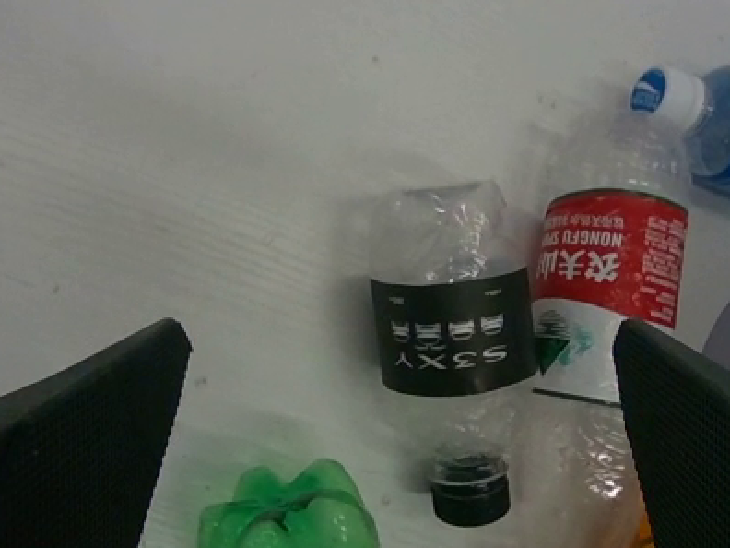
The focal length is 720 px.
Operator: How far off is the surface at [362, 26] from the surface at [417, 41]? Report lengths in centimetres. Just the number.
Robot: 2.7
Operator: At which pixel can you see a red-labelled bottle, and how far away, in centimetres?
Robot: [607, 285], 28.3 centimeters
Operator: Camera-to-black-labelled bottle range? Report lengths in centimetres. Just the number.
Robot: 25.8
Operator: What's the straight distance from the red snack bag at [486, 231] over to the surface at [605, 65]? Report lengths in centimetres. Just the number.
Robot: No red snack bag visible.
